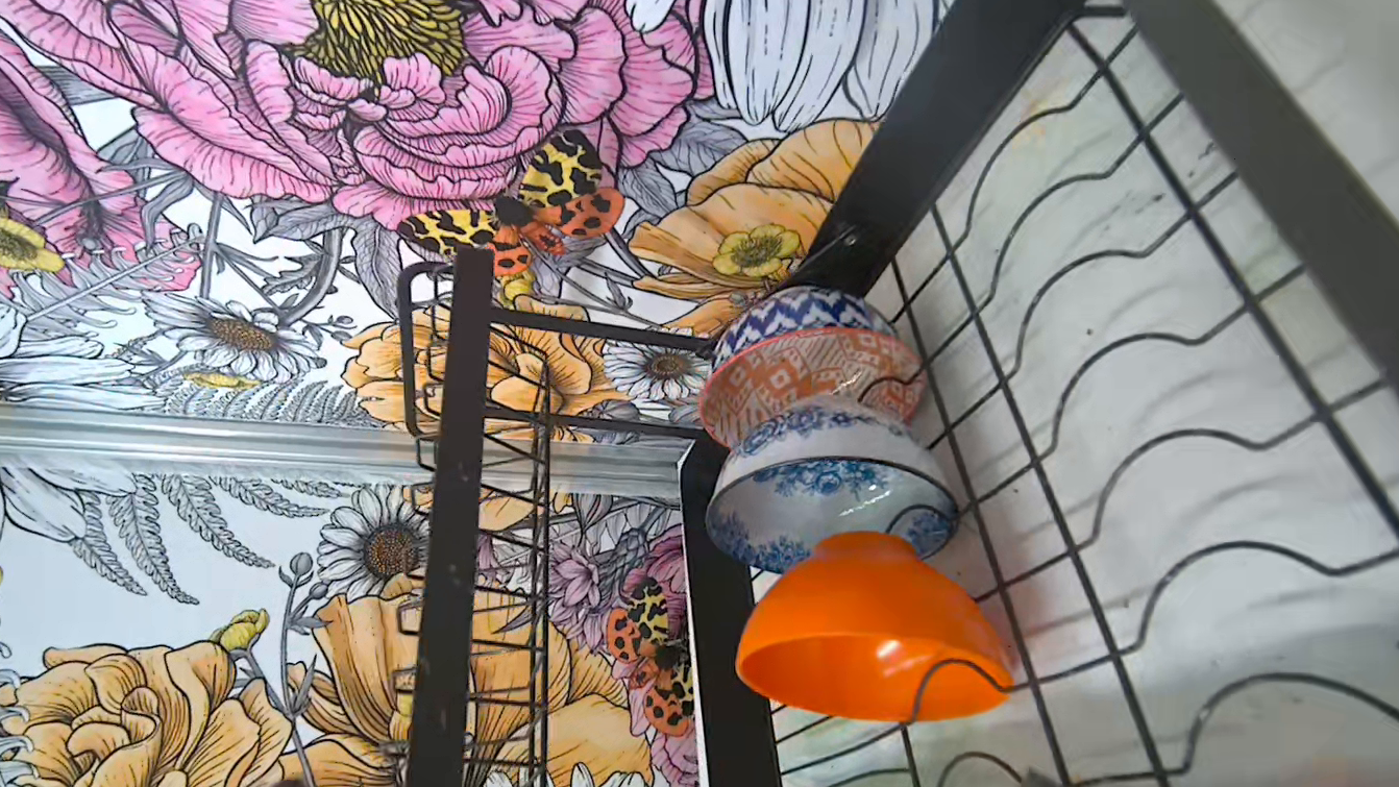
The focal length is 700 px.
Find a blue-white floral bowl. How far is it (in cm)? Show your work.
Location: (828, 473)
Edges: (715, 493), (939, 469)
Apparent size = √((939 - 715)² + (493 - 469)²) = 225 px
Actual size ≈ 10.0 cm
Depth = focal length · actual size / apparent size = 700 · 10.0 / 225 = 31.1 cm
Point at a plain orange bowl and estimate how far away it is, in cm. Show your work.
Location: (862, 625)
Edges: (746, 627), (990, 627)
Apparent size = 990 - 746 = 244 px
Actual size ≈ 9.7 cm
Depth = focal length · actual size / apparent size = 700 · 9.7 / 244 = 27.8 cm
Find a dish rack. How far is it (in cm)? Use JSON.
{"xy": [1294, 534], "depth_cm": 19.7}
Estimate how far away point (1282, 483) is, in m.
0.20
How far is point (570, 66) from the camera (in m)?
0.38
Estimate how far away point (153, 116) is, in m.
0.40
